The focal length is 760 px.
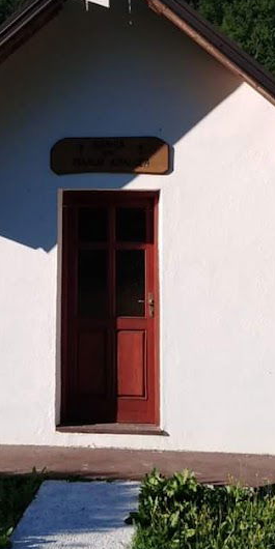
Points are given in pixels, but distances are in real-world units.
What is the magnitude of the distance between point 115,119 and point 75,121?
1.18 ft

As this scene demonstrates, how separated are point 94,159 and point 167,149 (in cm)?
64

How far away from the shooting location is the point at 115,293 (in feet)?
22.9

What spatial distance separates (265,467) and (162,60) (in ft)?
11.3

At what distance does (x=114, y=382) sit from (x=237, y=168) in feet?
7.28

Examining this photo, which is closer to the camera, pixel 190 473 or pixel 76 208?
pixel 190 473

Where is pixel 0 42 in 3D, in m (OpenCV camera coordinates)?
(-1.11, -1.88, 5.93)

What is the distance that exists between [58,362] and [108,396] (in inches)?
25.4

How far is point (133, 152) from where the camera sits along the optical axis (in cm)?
651

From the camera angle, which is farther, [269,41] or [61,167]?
[269,41]

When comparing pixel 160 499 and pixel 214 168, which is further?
pixel 214 168

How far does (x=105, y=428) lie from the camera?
22.1ft

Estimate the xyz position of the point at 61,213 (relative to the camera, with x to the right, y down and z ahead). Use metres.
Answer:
(-0.67, -0.54, 6.68)

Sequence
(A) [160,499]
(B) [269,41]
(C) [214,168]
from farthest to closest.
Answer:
(B) [269,41]
(C) [214,168]
(A) [160,499]

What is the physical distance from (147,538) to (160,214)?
8.93ft

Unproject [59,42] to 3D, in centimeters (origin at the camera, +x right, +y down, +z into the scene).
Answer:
(-69, -206, 653)

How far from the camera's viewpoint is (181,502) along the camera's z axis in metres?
5.37

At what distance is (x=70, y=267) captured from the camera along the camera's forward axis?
6933 millimetres

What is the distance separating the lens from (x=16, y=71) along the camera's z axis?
6.54 metres

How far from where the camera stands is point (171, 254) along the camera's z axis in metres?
6.58

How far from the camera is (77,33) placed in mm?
6533

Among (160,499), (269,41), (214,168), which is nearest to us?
(160,499)

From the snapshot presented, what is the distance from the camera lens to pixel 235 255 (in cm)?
653
